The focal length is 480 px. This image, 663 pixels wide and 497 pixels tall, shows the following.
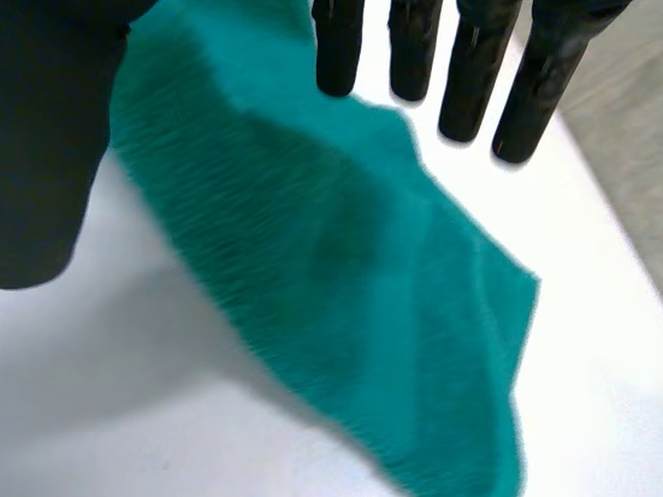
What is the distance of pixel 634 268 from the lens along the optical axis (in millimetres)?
578

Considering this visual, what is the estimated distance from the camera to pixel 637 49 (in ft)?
1.964

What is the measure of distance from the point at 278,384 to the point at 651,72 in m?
0.637

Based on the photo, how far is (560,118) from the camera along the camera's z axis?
661 mm

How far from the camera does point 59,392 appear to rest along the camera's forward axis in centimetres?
14.2

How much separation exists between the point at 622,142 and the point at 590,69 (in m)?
0.109

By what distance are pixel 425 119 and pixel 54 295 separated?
30.3 centimetres

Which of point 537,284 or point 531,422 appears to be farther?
point 537,284

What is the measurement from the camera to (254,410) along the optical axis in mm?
180

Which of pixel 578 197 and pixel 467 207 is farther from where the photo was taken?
pixel 578 197

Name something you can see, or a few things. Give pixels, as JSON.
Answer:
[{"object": "towel", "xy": [337, 295]}]

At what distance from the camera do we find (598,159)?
63.9 centimetres

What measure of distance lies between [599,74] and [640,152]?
0.117 m

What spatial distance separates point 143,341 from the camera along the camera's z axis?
6.50 inches

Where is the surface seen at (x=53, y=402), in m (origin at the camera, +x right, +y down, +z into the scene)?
(-0.084, 0.047, 0.140)

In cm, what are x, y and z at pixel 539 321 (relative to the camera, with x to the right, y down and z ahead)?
(15.3, 5.4, 35.1)

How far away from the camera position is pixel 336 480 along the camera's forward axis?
0.620 feet
